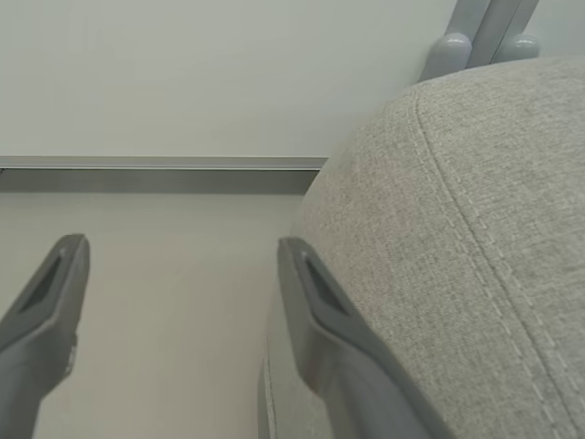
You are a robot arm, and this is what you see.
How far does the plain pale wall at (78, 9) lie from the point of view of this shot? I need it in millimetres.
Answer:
About 416 millimetres.
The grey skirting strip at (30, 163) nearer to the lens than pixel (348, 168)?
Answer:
No
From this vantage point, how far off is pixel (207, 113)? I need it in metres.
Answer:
Looks like 0.526 metres.
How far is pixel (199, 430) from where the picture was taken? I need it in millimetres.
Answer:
421 millimetres from the camera.
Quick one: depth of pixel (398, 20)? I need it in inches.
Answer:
It's roughly 19.4 inches from the lens.
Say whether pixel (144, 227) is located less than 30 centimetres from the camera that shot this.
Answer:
No
